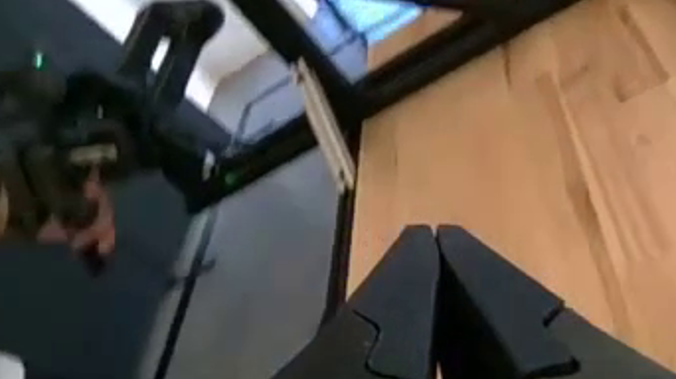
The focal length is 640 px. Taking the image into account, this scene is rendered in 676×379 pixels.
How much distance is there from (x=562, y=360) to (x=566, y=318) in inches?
0.40

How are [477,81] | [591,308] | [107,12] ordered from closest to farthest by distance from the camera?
1. [591,308]
2. [477,81]
3. [107,12]

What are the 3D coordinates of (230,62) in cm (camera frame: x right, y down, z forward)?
(-58.0, -69.8, 350.4)

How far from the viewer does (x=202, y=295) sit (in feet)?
7.67

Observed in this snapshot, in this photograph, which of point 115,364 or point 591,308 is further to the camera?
point 115,364

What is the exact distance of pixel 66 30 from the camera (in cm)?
263.8

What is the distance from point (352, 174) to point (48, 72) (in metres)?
0.34

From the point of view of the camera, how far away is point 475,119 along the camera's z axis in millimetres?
616

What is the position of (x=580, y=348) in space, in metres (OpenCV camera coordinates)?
(0.025, 0.016, 0.064)

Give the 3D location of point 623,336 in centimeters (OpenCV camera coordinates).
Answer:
(17.0, 8.7, 37.7)

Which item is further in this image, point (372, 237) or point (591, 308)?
point (372, 237)

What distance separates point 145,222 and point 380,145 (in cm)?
208.9

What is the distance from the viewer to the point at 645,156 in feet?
1.48

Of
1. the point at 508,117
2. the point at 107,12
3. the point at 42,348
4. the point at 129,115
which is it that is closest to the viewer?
the point at 508,117

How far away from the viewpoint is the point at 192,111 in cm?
316.0

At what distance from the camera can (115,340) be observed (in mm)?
2311

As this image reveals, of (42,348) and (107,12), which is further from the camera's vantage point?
(107,12)

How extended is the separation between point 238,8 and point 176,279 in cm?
202.2

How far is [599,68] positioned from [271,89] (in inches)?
113.32

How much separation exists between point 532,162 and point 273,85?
293.6 centimetres

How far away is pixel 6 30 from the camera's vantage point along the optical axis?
2402mm

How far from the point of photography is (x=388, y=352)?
0.213ft

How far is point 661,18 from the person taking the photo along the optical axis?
53.4 cm
